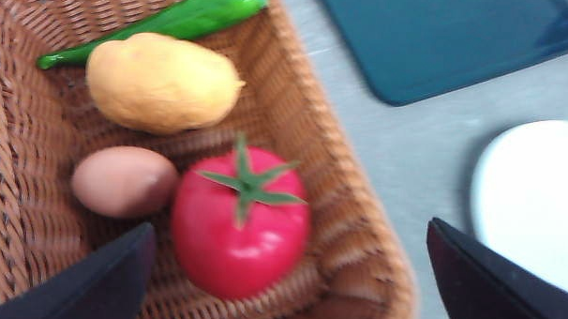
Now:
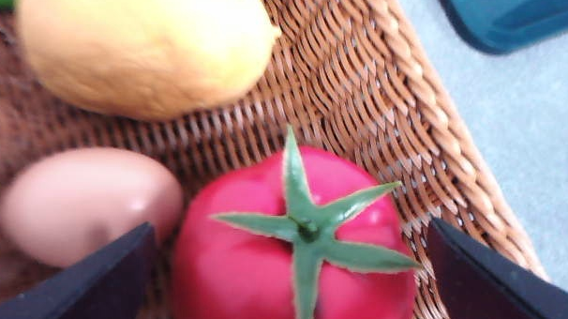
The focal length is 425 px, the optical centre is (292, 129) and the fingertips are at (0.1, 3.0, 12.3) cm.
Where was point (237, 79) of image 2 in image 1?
[214, 109]
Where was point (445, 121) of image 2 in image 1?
[338, 137]
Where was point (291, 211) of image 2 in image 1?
[239, 176]
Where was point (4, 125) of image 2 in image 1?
[68, 135]
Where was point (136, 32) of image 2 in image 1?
[157, 79]
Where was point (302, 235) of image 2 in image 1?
[245, 188]
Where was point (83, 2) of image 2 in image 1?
[128, 62]
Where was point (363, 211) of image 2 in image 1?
[280, 179]
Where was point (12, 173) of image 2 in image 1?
[73, 165]
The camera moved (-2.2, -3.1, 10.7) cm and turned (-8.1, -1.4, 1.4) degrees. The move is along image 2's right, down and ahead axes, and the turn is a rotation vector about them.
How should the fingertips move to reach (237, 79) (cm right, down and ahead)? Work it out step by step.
In image 1: (214, 109)
Lens distortion: small
Without the rotation = (214, 109) rotated by (8.1, 1.4, -1.4) degrees = (222, 50)
Disparity in y = 50 − 79 = -29 px
Pixels from centre = 50 − 129 = -79 px
Depth = (focal length × move down − pixels from centre × move ahead) ÷ disparity = (425 × (-3.1) − (-79) × 10.7) ÷ (-29) = (-1317.5 − (-845.3)) ÷ (-29) = -472.2 ÷ (-29) = 16.3 cm
Right of the camera = (x − centre x) × depth ÷ focal length = (237 − 292) × 16.3 ÷ 425 = -2.1 cm
Down from the camera = (y − centre y) × depth ÷ focal length = (79 − 129) × 16.3 ÷ 425 = -1.9 cm
Offset = (right, down, depth) − fingertips = (-2.1, -1.9, 16.3) − (0.1, 3.0, 12.3) = (-2.2, -4.9, 4.0) cm
Between the fingers? no
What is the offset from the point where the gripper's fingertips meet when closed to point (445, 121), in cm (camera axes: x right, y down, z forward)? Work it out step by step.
In image 1: (338, 137)
Lens distortion: small
Without the rotation = (338, 137) rotated by (8.1, 1.4, -1.4) degrees = (348, 75)
Disparity in x = 348 − 445 = -97 px
Pixels from centre = 348 − 292 = 56 px
Depth = (focal length × move right − pixels from centre × move ahead) ÷ disparity = (425 × (-2.2) − 56 × 10.7) ÷ (-97) = (-935 − 599.2) ÷ (-97) = -1534.2 ÷ (-97) = 15.8 cm
Right of the camera = (x − centre x) × depth ÷ focal length = (445 − 292) × 15.8 ÷ 425 = 5.7 cm
Down from the camera = (y − centre y) × depth ÷ focal length = (121 − 129) × 15.8 ÷ 425 = -0.3 cm
Offset = (right, down, depth) − fingertips = (5.7, -0.3, 15.8) − (0.1, 3.0, 12.3) = (5.6, -3.3, 3.5) cm
Between the fingers? no
